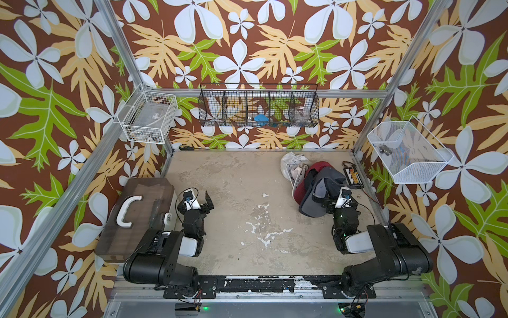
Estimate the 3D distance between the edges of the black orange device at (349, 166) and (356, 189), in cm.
13.5
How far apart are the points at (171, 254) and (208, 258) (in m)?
0.407
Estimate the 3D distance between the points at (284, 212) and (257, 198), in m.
0.152
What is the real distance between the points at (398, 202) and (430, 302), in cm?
39.0
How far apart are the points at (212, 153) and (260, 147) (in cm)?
31.4
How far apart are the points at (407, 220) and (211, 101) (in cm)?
105.6
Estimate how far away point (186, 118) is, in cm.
108.8
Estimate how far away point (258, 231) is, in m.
0.907
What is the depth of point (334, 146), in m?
1.270
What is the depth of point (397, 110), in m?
0.915
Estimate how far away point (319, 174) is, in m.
0.904
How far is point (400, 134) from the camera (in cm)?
88.3
